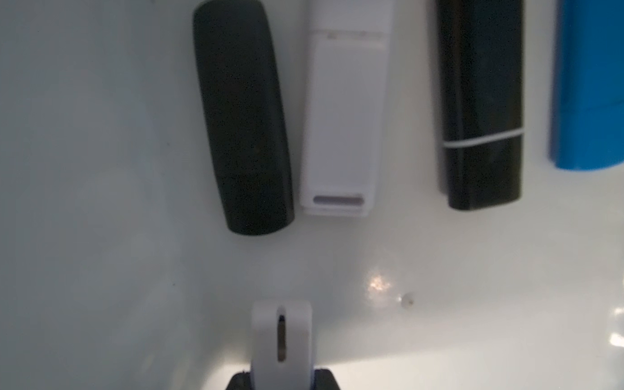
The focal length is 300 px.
The camera's distance to the pale grey usb flash drive located at x=280, y=345 comes out to 3.2 inches.
The direct distance between the box floor located at x=168, y=145 and point x=552, y=165 works out to 4.1 inches.
Between point x=511, y=309 and the white drive located at x=343, y=79, the greater distance from the camera belongs to point x=511, y=309.
Taking depth into account, point x=317, y=51 and the glossy black drive located at x=480, y=70 are 1.5 inches apart.
Weighing point x=520, y=363 against the blue drive located at x=600, y=41 for camera distance, the nearer is the blue drive located at x=600, y=41.
The camera is separated from the glossy black drive located at x=480, y=70 by 2.9 inches.
The vector from the white drive located at x=343, y=79 to the blue drive located at x=600, y=41 has a length of 2.4 inches.
The box floor located at x=168, y=145 appears at a camera distance of 3.0 inches.
